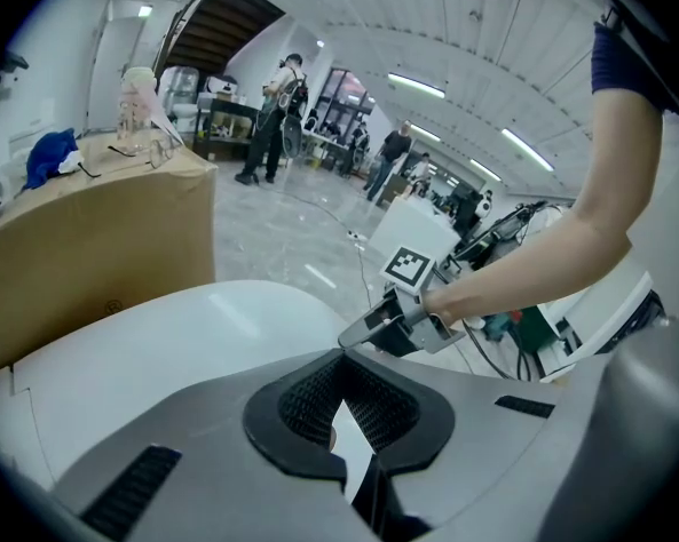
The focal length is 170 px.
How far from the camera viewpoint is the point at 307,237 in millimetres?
1442

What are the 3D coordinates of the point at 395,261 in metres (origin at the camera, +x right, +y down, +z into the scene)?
(0.086, -0.015, 0.258)

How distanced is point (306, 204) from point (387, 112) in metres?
4.65

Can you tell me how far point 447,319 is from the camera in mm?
227

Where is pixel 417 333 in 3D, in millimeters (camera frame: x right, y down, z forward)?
(110, 89, 227)

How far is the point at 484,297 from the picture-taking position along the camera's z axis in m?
0.21

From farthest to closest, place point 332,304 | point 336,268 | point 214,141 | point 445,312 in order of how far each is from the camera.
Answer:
point 214,141
point 336,268
point 332,304
point 445,312

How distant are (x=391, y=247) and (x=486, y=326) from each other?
130.9cm

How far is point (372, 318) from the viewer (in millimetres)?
253

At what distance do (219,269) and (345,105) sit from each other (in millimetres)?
4997

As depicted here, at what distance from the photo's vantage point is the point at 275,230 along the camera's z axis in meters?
1.32

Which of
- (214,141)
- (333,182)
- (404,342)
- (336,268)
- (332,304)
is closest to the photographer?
(404,342)

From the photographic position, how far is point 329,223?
181.1 cm

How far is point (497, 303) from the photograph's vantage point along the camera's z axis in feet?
0.65

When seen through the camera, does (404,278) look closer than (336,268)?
Yes

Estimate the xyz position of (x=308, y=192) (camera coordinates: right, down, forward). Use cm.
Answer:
(-43.6, -110.8, 228.6)

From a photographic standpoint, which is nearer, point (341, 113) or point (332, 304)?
point (332, 304)

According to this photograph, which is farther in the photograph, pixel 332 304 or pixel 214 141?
pixel 214 141

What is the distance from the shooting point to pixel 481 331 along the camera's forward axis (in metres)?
1.46

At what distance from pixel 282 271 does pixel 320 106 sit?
4.81 meters

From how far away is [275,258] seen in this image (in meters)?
1.09

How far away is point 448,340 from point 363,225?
2.08 meters

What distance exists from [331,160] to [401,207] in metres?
3.33
